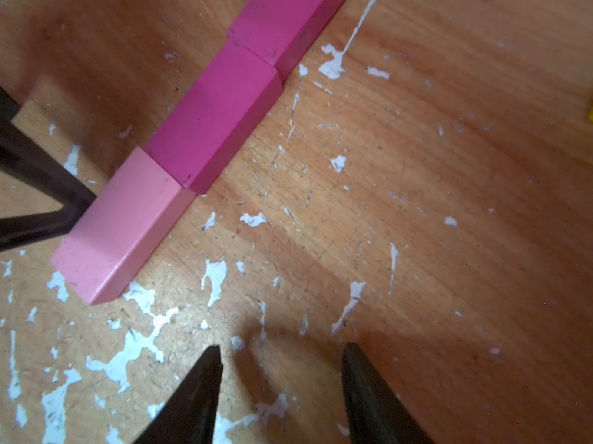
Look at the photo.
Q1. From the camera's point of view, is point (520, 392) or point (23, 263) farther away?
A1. That's point (23, 263).

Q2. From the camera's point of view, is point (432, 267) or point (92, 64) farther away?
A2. That's point (92, 64).

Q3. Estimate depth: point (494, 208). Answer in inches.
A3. I'd estimate 4.1 in.

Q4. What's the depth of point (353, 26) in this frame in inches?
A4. Its depth is about 4.8 in.

